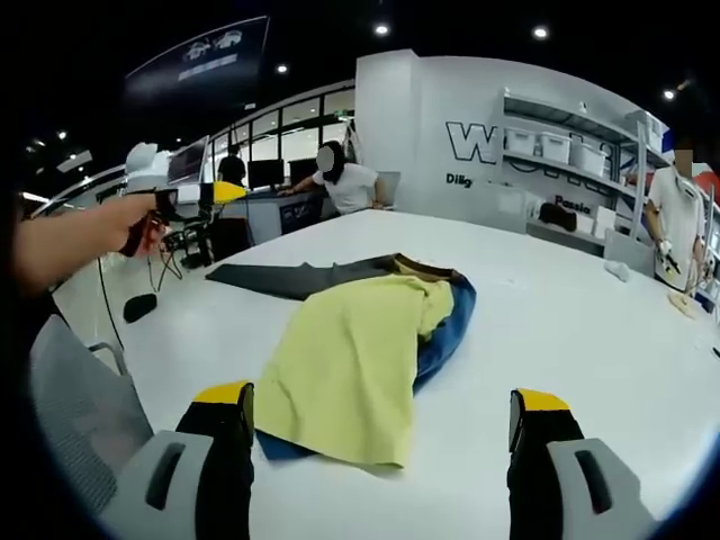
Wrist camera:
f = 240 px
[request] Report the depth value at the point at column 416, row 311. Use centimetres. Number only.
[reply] 34.6
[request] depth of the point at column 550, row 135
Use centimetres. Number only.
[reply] 126.7
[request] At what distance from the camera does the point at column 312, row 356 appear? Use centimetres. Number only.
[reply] 26.6
